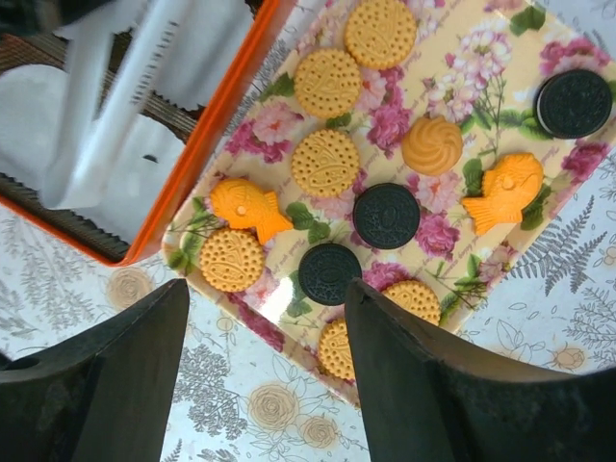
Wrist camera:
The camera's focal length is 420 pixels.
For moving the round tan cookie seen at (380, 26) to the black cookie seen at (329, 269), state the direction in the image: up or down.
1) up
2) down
2)
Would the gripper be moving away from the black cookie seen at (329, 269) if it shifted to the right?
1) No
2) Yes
1)
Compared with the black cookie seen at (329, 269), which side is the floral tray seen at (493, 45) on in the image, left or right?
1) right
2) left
1)
